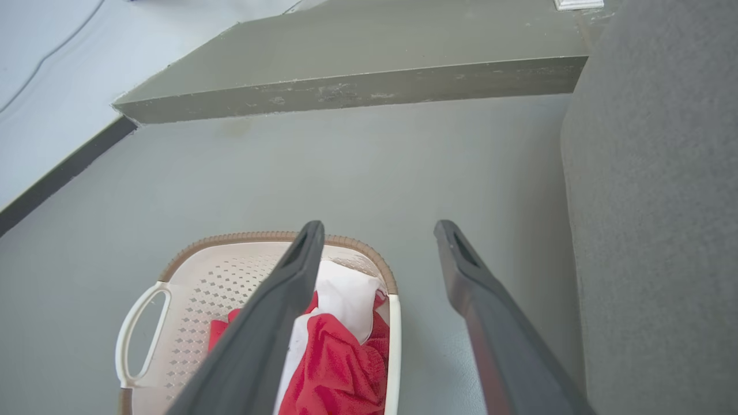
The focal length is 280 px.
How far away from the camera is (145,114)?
695 millimetres

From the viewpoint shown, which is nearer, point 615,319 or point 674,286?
point 674,286

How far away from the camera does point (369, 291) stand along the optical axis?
0.335m

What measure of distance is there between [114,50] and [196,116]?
218mm

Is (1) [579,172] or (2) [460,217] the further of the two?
(2) [460,217]

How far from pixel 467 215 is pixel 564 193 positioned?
0.450 ft

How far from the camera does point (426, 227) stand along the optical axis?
0.427m

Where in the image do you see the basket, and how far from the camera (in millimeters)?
[213, 276], 362 millimeters

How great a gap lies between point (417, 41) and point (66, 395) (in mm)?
867

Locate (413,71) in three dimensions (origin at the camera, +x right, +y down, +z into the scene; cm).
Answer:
(7.7, -23.3, 48.6)

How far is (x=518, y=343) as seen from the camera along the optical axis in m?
0.060

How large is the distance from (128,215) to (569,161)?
0.799m

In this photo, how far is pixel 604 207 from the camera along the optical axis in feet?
0.715

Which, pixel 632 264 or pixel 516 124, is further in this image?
pixel 516 124

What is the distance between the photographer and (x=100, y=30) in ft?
1.855

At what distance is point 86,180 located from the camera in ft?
2.276

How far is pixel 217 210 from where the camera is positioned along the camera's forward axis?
545mm

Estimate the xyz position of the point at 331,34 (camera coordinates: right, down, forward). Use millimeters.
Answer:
(-78, -362, 588)
